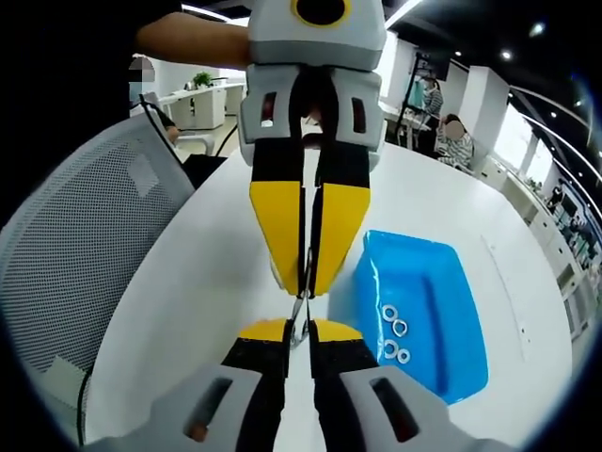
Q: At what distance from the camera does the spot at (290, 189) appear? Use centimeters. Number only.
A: 7.7
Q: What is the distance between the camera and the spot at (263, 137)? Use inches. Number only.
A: 3.2
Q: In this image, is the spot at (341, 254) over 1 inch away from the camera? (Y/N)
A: Y
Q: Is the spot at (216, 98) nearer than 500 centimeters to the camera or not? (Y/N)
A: Y
